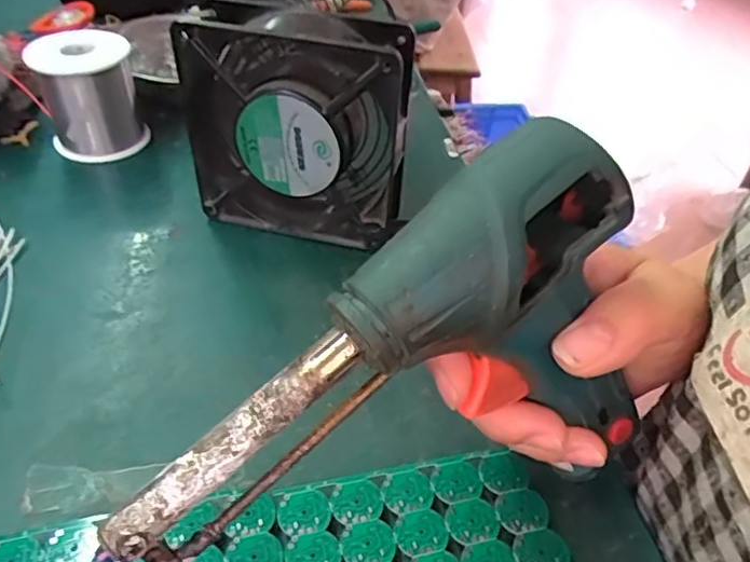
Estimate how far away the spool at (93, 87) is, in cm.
42.6
